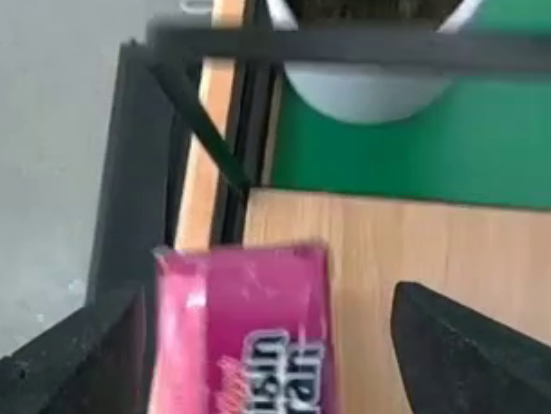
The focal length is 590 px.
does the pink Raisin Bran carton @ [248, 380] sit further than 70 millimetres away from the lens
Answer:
yes
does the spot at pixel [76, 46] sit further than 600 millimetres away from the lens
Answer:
yes
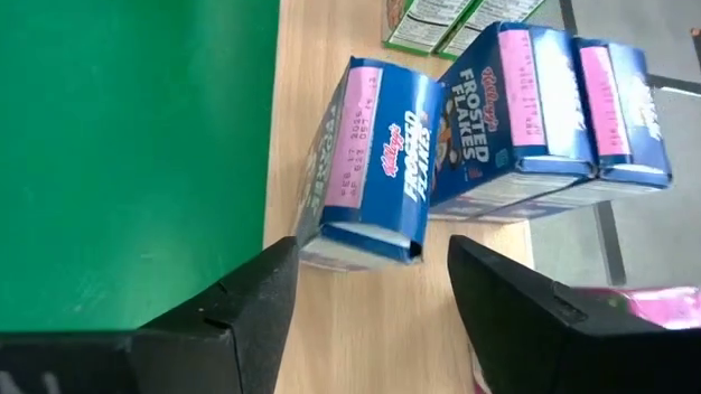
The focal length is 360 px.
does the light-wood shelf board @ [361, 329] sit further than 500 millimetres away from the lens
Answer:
no
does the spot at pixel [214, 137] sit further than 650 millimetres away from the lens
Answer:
no
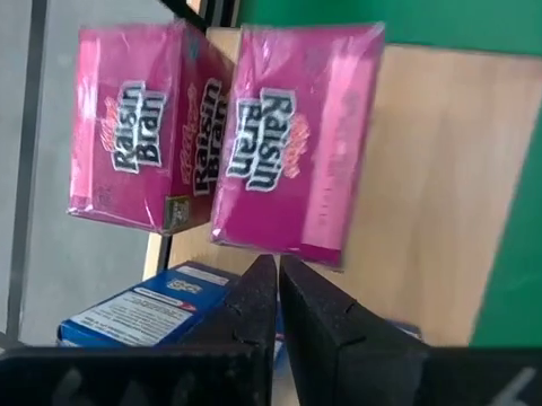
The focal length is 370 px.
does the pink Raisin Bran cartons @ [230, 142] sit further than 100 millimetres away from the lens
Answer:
yes
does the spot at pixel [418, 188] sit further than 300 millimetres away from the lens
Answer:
no
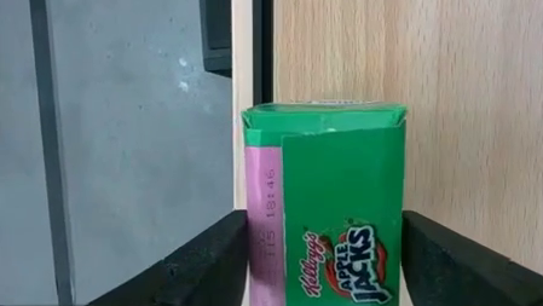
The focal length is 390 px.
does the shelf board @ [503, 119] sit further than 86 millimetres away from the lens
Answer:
yes
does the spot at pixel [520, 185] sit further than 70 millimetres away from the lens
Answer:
yes
